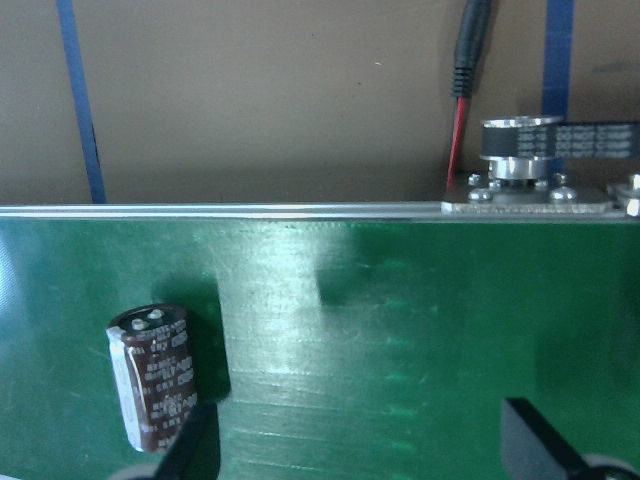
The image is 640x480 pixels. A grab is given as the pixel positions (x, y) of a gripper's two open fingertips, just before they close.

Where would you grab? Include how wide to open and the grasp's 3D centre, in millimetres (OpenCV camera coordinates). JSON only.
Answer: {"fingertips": [[102, 280], [208, 456]], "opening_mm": 87, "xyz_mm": [-71, 56, 193]}

